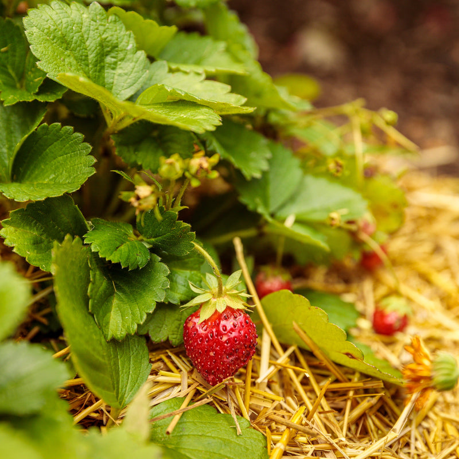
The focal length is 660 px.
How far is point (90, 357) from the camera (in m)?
0.240
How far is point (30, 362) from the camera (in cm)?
20.5
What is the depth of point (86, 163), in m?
0.261
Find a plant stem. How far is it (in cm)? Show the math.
Pixel: (213, 267)
Endpoints: (193, 241), (222, 294)
Size in pixels = sqrt((222 - 193)**2 + (294 - 241)**2) = 60 px
Real size ~ 2.4 cm
Distance = focal length * real size / size in pixels = 660 * 2.4 / 60 = 26.4 cm
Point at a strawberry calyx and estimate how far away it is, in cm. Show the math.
Pixel: (218, 295)
Endpoints: (182, 306), (244, 290)
Size in pixels = sqrt((244 - 182)**2 + (306 - 290)**2) = 64 px
Real size ~ 2.6 cm
Distance = focal length * real size / size in pixels = 660 * 2.6 / 64 = 26.8 cm
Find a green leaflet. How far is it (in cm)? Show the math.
Pixel: (89, 338)
Endpoints: (54, 245), (128, 403)
Size in pixels = sqrt((128 - 54)**2 + (403 - 245)**2) = 174 px
Real size ~ 6.5 cm
Distance = focal length * real size / size in pixels = 660 * 6.5 / 174 = 24.7 cm
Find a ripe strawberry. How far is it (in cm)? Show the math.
Pixel: (220, 329)
Endpoints: (217, 383), (220, 279)
Size in pixels = sqrt((220 - 217)**2 + (383 - 279)**2) = 104 px
Real size ~ 4.1 cm
Distance = focal length * real size / size in pixels = 660 * 4.1 / 104 = 26.0 cm
